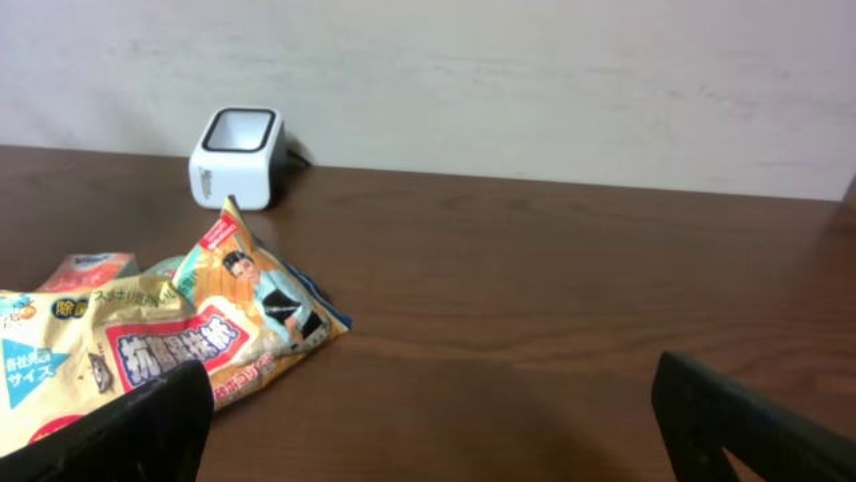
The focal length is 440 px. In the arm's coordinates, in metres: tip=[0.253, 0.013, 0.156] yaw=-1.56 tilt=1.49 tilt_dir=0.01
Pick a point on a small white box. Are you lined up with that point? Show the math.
Small white box: pixel (238, 151)
Where the gripper would land if lowered vertically: below the image
Error right in the image ~ -0.202 m
Error up in the image ~ 0.390 m
Image right, in the arm's axes = (cos(yaw), sin(yaw)) = (cos(-1.56), sin(-1.56)) = (0.011, -1.000)
Image up, in the arm's axes = (-sin(yaw), cos(yaw)) = (1.000, 0.011)
Move = error right * image right + error up * image up = -0.202 * (0.011, -1.000) + 0.390 * (1.000, 0.011) = (0.388, 0.206) m
Goal = tip + move = (0.253, 0.013) + (0.388, 0.206) = (0.641, 0.219) m
Distance to move = sqrt(0.388**2 + 0.206**2) = 0.439 m
Lined up (within 0.02 m)? 0.439 >= 0.02, so no
